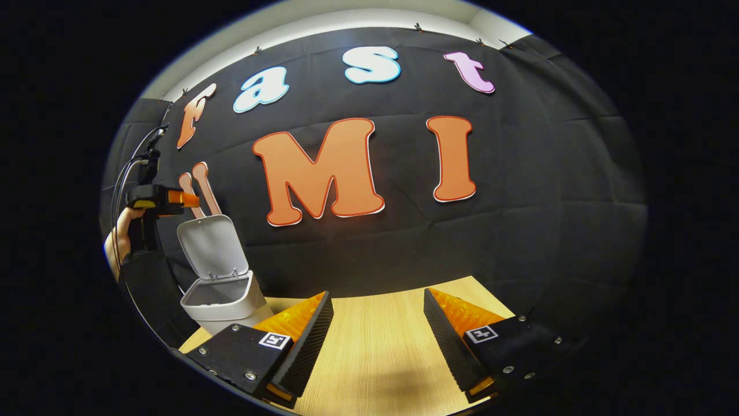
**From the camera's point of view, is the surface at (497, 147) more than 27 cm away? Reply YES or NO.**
YES

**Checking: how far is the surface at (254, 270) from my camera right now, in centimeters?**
49.7

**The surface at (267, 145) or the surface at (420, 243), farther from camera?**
surface at (420, 243)

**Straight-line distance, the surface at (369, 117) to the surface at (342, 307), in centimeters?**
60.4

